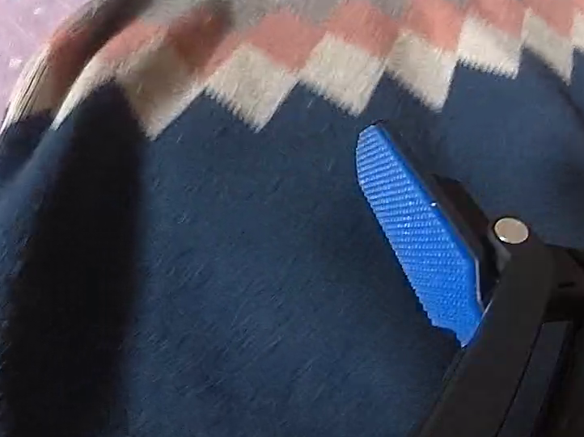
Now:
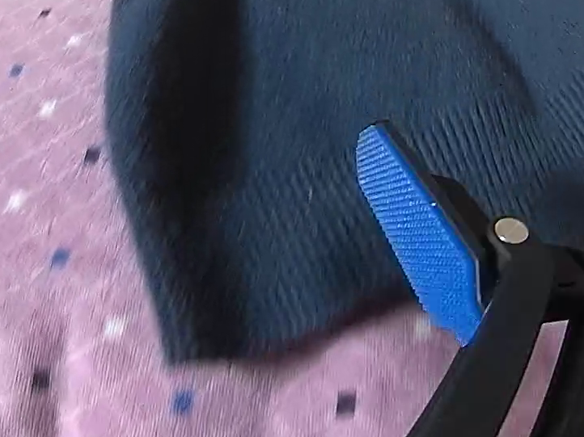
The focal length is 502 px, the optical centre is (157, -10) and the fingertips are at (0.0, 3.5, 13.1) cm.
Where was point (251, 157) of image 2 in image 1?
[128, 415]
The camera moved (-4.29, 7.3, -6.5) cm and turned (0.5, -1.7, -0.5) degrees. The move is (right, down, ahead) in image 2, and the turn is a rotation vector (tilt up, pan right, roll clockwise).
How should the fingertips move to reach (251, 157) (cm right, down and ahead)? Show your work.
Match in image 1: (128, 415)
Lens distortion: too large to triangulate
Depth ≈ 18.0 cm
Right of the camera ≈ 3.6 cm
Down from the camera ≈ 6.4 cm
From the fingertips = (right, down, depth) − fingertips = (3.6, 6.4, 18.0) − (0.0, 3.5, 13.1) = (3.6, 2.9, 4.9) cm
If I closed now, would that point be between the fingertips? no
